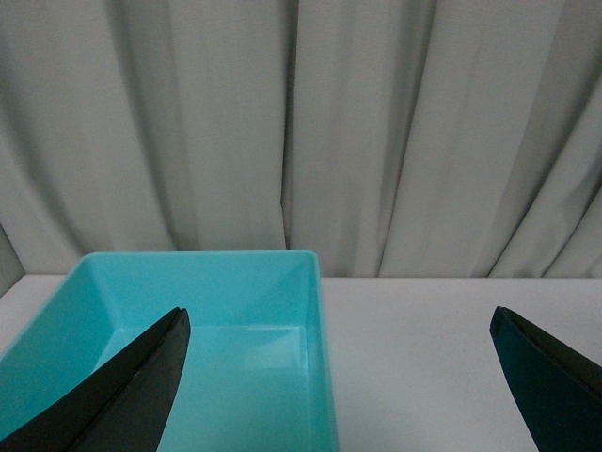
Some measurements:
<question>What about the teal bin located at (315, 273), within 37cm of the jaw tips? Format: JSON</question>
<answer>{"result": true}</answer>
